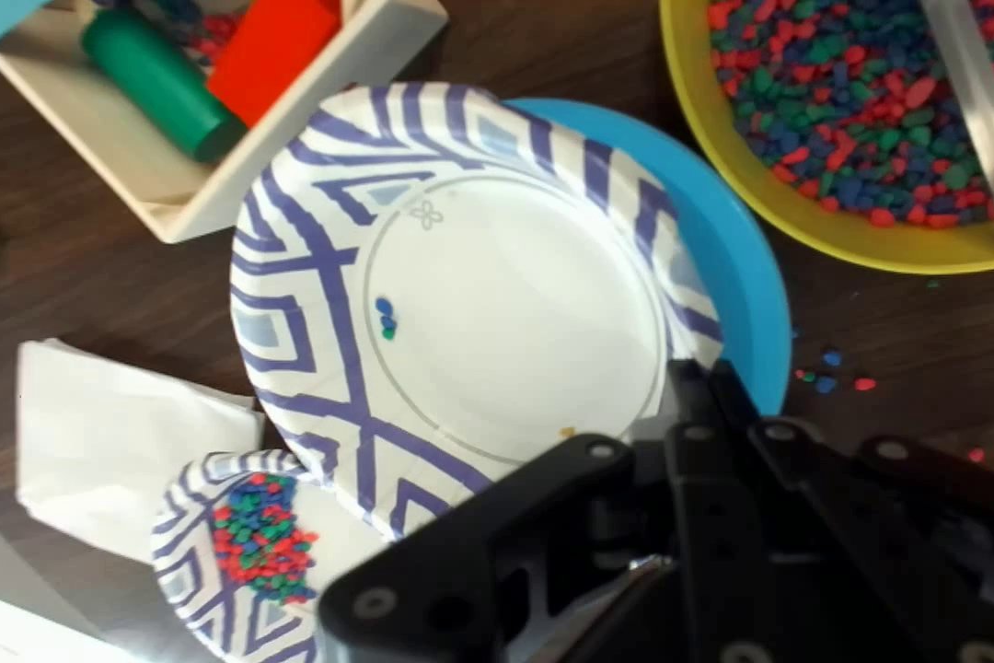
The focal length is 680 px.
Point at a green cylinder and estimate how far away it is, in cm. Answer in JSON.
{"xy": [142, 61], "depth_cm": 27.3}
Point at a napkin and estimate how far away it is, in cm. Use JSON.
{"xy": [117, 422], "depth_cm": 35.9}
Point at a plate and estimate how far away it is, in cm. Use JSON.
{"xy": [441, 205], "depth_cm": 20.3}
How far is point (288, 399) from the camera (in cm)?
21.1
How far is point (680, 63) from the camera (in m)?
0.211
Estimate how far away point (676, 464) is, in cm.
11.4
